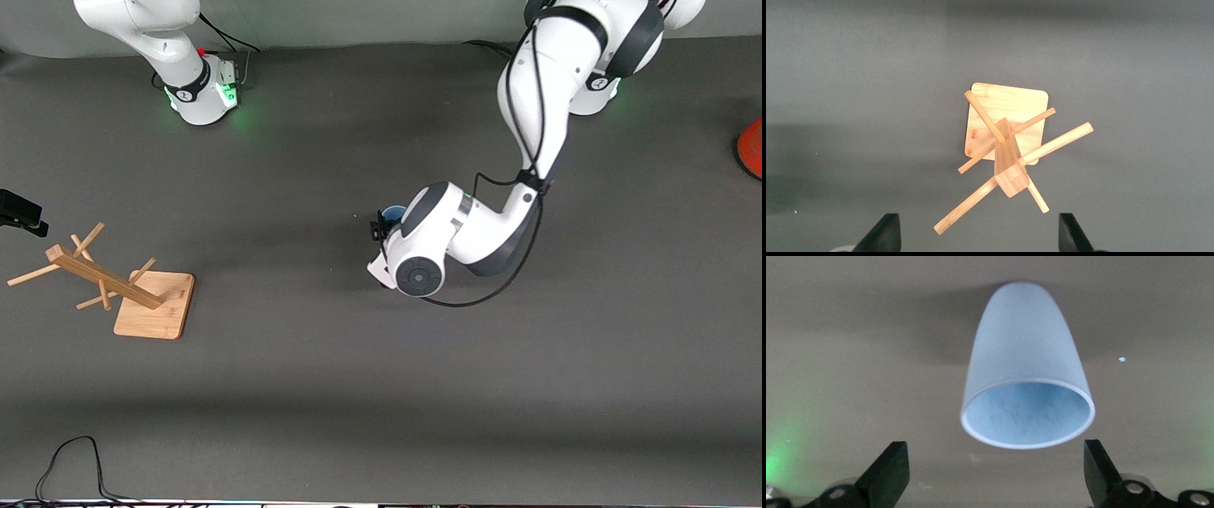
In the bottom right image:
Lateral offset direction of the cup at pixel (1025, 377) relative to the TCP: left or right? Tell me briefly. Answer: Hmm, right.
